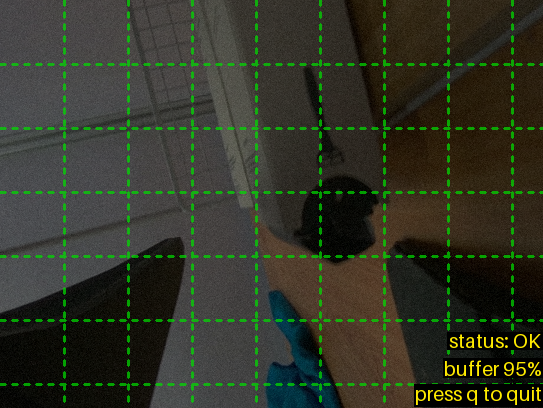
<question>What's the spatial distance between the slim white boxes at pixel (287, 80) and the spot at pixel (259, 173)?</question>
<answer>30 millimetres</answer>
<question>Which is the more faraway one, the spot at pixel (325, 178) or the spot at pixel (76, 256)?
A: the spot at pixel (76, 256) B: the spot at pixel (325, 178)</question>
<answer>A: the spot at pixel (76, 256)</answer>
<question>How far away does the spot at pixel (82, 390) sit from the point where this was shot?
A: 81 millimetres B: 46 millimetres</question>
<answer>A: 81 millimetres</answer>
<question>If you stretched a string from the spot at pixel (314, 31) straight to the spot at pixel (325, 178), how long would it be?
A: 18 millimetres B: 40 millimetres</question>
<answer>B: 40 millimetres</answer>
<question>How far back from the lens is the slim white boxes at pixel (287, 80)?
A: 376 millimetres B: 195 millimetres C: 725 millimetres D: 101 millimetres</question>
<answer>D: 101 millimetres</answer>
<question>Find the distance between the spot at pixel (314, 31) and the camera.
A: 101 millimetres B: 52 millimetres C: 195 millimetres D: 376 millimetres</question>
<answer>A: 101 millimetres</answer>
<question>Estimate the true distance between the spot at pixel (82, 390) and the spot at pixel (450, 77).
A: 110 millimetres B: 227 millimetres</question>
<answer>A: 110 millimetres</answer>
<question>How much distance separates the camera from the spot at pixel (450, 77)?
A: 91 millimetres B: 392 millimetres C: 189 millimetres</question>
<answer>A: 91 millimetres</answer>
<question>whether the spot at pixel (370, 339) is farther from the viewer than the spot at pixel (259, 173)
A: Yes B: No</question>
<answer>A: Yes</answer>
